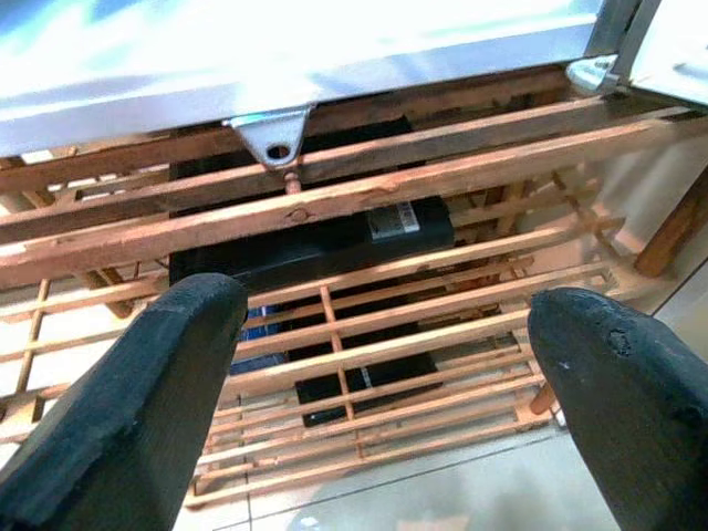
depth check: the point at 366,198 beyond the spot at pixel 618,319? yes
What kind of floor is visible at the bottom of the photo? A pale tiled floor
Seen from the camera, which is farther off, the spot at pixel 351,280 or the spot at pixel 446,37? the spot at pixel 351,280
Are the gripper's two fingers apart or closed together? The two fingers are apart, with a wide gap between them.
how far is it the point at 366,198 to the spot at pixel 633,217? 33.9 centimeters
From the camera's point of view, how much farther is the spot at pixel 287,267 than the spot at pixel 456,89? 12.6 centimeters
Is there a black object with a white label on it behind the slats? Yes, there is.
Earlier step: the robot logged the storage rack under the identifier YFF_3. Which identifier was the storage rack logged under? YFF_3
